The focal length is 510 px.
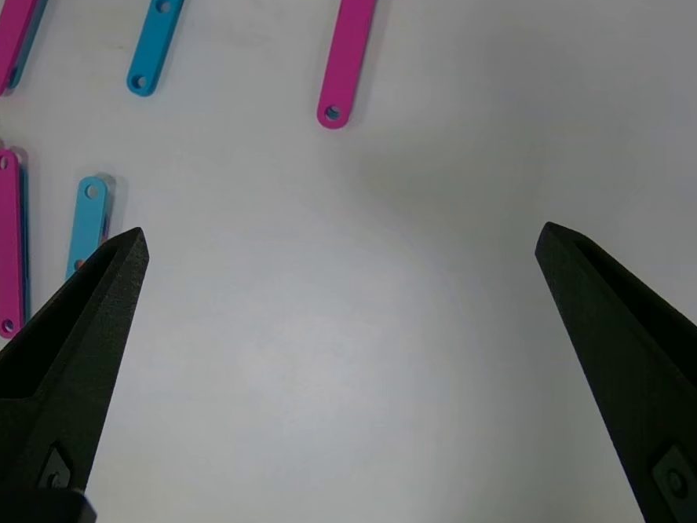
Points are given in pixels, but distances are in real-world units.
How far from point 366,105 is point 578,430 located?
230 mm

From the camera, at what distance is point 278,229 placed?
1.054ft

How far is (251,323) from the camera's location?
324 mm

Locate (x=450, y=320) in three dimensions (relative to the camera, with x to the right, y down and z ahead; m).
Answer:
(0.060, 0.035, 0.315)

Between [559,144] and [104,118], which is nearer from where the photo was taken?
[559,144]

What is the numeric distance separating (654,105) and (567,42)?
60mm

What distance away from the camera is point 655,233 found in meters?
0.305

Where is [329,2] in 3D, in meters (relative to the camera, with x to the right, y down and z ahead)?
(-0.013, -0.159, 0.315)

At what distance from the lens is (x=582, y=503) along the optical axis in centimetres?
31.1

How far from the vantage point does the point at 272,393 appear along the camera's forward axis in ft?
1.064

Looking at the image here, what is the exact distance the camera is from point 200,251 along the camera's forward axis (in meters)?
0.326

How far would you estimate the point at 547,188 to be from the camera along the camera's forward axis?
309 mm

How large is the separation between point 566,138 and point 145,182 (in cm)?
26.1

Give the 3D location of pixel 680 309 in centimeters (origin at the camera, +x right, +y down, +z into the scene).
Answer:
(18.7, 2.7, 30.5)

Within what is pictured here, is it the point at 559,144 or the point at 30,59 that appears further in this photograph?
the point at 30,59

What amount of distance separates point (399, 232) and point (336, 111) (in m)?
0.083

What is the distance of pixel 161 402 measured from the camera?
0.332 m

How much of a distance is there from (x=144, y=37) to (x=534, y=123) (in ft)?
0.808

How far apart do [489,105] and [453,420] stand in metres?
0.189

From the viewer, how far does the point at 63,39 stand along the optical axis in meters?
0.329
